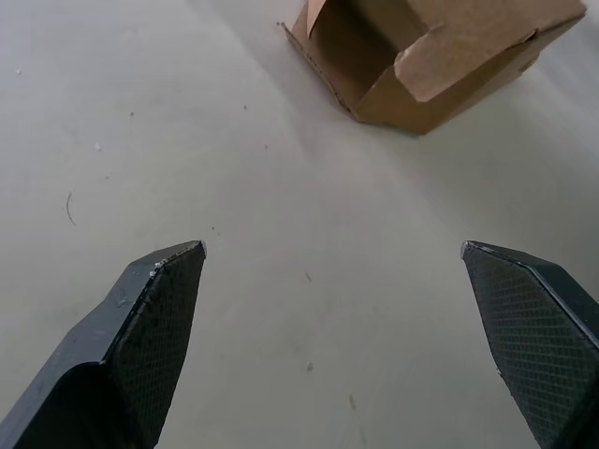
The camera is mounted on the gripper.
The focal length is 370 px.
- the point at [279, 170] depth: 17 centimeters
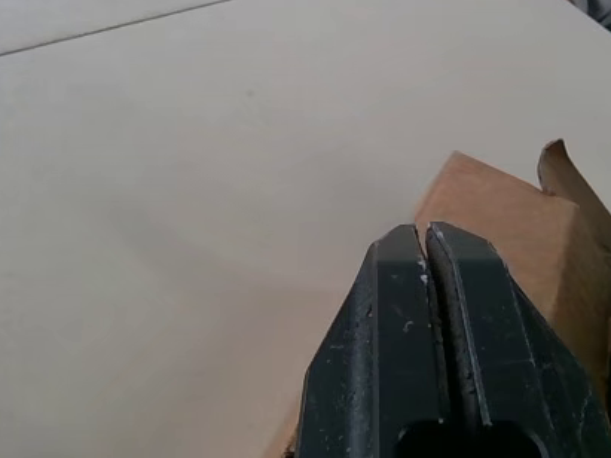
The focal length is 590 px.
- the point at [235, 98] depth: 24 centimeters
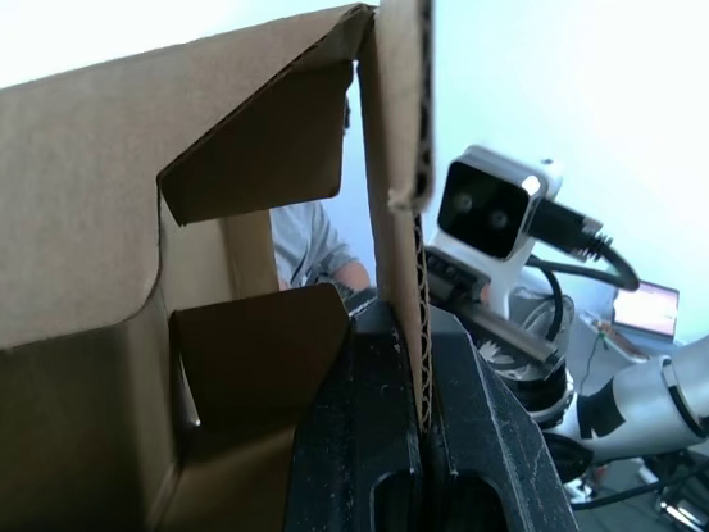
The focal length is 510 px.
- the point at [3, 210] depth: 6 centimeters
